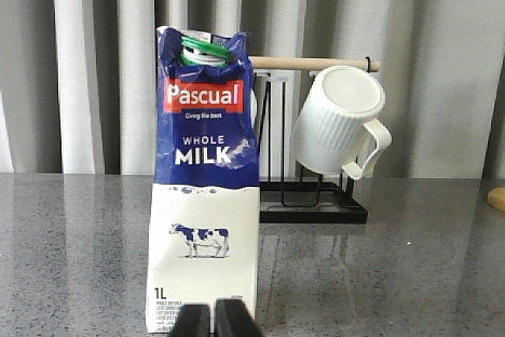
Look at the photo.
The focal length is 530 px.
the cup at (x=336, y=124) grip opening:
10 cm
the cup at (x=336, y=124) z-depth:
54 cm
